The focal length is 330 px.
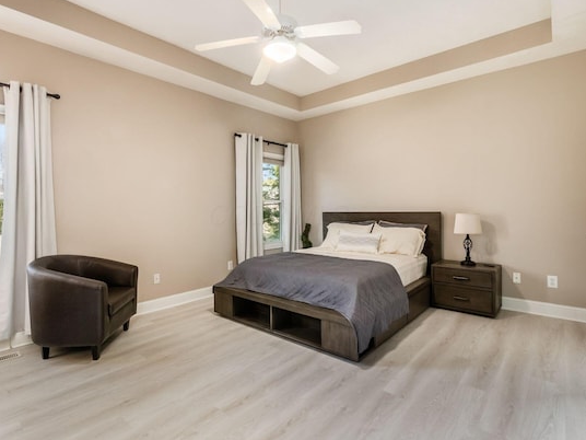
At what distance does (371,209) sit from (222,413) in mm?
3575

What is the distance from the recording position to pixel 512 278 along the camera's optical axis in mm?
3770

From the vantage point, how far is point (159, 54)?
3312 mm

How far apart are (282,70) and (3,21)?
9.08 feet

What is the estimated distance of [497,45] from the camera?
3404 millimetres

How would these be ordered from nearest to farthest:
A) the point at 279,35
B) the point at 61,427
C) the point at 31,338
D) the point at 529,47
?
the point at 61,427
the point at 279,35
the point at 31,338
the point at 529,47

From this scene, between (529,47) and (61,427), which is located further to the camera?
(529,47)

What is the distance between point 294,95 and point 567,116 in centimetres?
335

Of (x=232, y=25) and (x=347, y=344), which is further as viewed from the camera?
(x=232, y=25)

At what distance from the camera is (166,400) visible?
2.03 metres

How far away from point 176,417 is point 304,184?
426 centimetres

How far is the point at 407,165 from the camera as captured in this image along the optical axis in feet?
14.7

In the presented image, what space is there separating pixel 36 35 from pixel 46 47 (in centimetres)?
15

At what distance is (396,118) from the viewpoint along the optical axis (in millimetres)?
4545

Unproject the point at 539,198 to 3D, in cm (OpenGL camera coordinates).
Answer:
(260, 23, -358)

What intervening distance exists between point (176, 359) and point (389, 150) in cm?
371

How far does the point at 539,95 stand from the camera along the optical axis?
355 cm

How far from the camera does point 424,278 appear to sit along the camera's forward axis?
3883mm

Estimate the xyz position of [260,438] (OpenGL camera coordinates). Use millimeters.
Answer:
(-172, -1135, -1715)

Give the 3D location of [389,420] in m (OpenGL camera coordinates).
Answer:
(0.54, -1.12, -1.87)

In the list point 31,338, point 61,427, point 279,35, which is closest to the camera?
point 61,427

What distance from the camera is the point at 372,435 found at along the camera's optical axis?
1755mm

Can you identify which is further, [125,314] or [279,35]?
[125,314]
